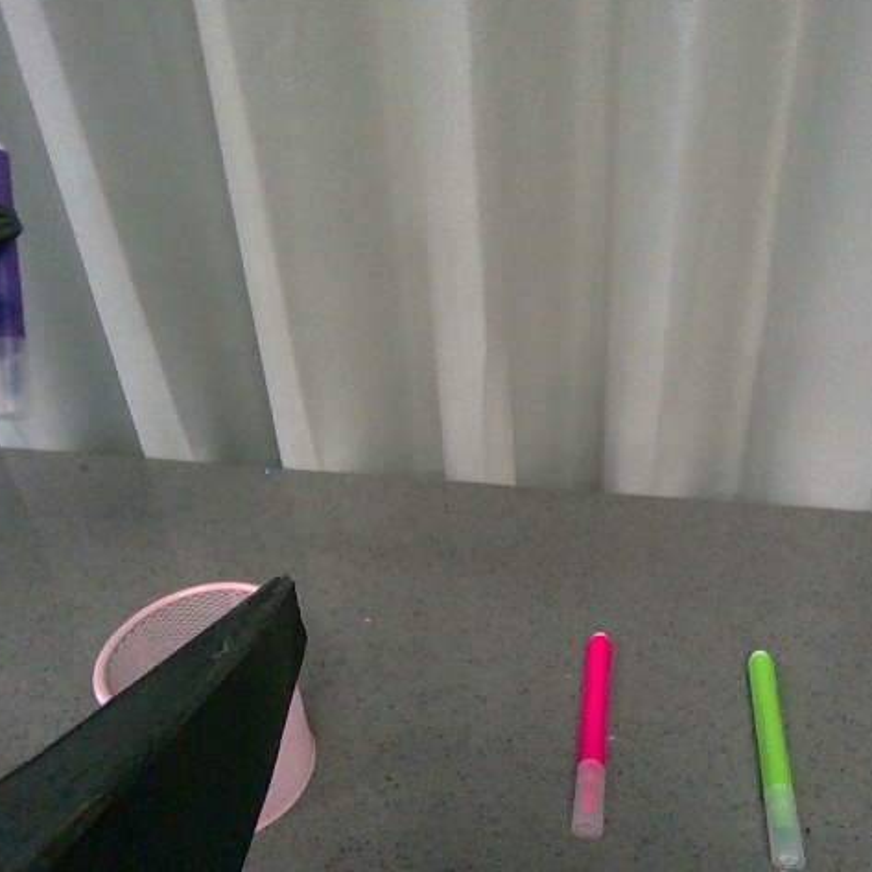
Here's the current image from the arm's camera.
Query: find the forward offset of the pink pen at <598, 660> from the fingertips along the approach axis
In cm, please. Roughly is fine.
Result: 25 cm.
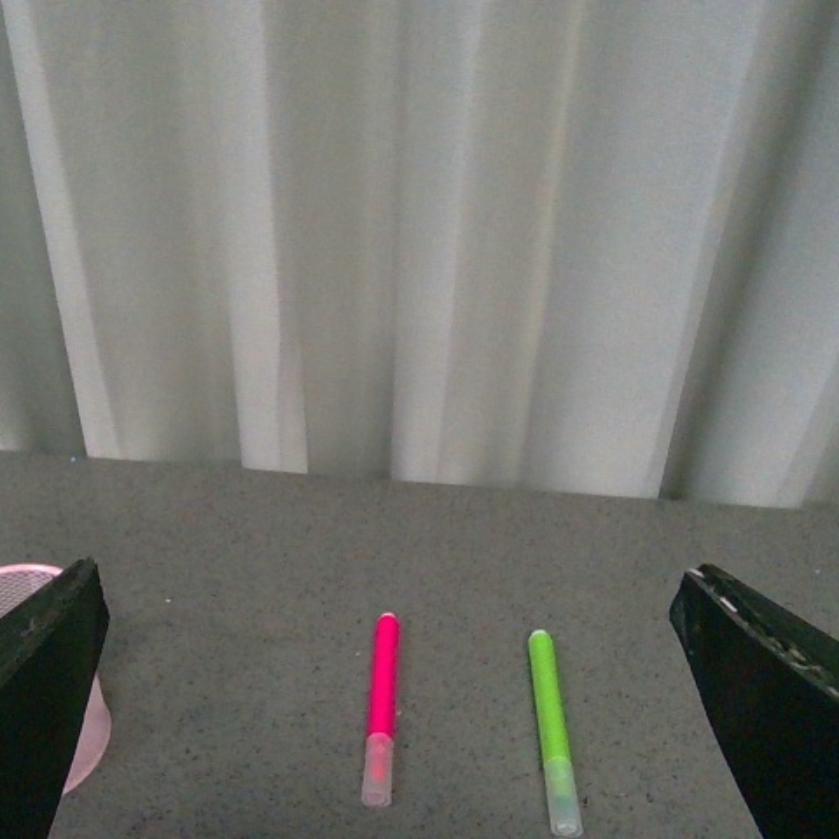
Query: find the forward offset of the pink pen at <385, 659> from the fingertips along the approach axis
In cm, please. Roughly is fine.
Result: 23 cm.
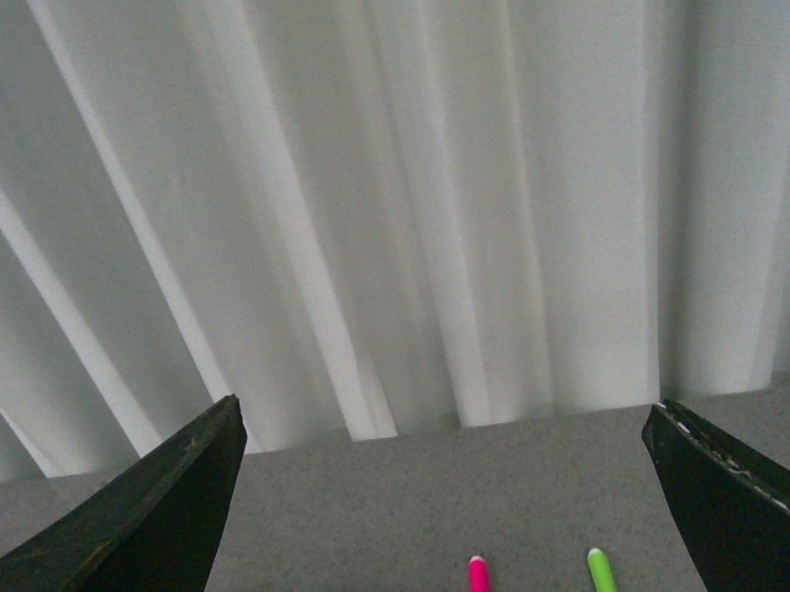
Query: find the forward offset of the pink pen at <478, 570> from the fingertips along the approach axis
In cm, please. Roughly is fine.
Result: 17 cm.
